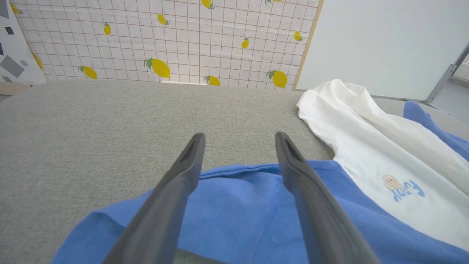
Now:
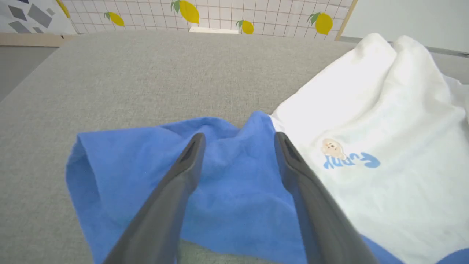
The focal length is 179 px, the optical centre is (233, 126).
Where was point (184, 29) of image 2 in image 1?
[155, 82]
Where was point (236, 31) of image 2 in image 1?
[205, 84]
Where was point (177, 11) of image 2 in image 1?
[149, 67]
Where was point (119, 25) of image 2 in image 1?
[92, 77]
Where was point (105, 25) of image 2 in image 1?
[78, 77]
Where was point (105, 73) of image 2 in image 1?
[52, 114]
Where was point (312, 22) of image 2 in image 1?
[270, 78]
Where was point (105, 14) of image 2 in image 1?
[79, 67]
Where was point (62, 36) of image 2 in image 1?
[31, 86]
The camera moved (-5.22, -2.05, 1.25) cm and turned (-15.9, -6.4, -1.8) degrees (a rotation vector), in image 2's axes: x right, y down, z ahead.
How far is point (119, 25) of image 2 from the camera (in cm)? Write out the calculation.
In image 1: (92, 77)
Lens distortion: small
With the camera's turn undone = (92, 77) rotated by (15.9, 6.4, 1.8) degrees = (110, 20)
Shift in x = 110 − 119 = -9 px, too small to triangulate
Depth ≈ 79.3 cm
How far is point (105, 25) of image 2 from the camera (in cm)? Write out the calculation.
In image 1: (78, 77)
Lens distortion: too large to triangulate
Depth ≈ 79.4 cm
